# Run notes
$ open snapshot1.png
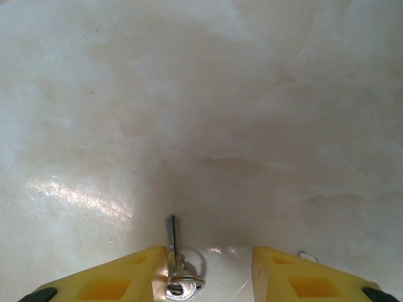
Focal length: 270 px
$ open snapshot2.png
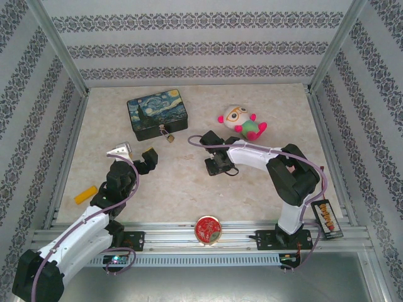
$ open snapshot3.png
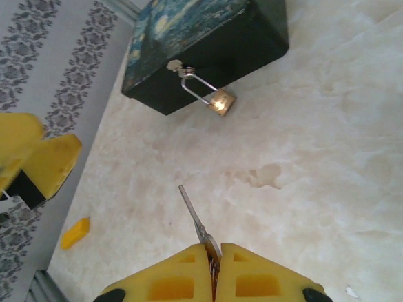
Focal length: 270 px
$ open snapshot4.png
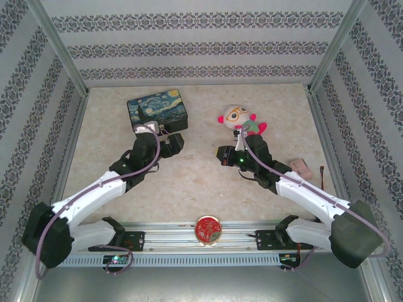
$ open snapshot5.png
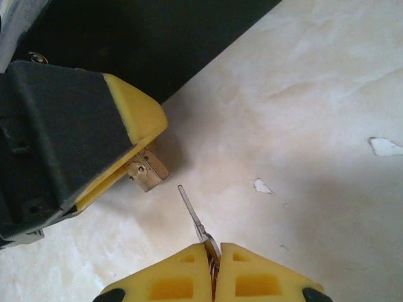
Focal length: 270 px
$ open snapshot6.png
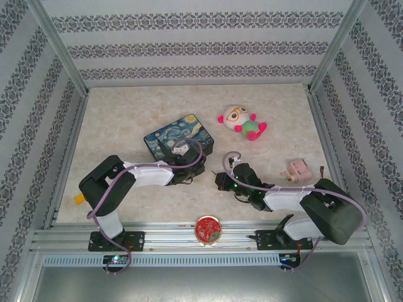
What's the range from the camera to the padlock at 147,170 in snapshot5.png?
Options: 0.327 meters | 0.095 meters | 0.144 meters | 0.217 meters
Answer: 0.144 meters
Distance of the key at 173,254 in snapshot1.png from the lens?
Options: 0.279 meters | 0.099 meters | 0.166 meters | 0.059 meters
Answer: 0.099 meters
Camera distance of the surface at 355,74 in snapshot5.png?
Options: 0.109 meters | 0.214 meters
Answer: 0.109 meters
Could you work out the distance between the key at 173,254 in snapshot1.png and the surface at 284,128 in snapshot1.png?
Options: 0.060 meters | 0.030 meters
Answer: 0.060 meters
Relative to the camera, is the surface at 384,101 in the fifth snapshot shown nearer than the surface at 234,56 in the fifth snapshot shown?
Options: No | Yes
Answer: Yes
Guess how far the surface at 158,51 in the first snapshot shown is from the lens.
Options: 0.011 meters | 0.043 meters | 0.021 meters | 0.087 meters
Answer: 0.087 meters
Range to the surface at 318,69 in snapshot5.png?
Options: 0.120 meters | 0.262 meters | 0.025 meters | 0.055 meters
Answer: 0.120 meters
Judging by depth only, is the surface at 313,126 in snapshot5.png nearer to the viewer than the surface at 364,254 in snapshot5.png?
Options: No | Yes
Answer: No
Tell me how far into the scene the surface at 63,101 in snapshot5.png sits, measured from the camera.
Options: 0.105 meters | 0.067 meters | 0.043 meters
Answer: 0.105 meters
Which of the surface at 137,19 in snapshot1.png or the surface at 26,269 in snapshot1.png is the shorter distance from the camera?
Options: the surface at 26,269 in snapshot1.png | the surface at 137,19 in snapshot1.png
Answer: the surface at 137,19 in snapshot1.png
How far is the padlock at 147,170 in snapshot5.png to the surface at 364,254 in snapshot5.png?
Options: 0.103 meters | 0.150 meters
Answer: 0.103 meters
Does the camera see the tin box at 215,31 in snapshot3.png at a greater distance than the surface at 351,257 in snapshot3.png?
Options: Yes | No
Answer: Yes
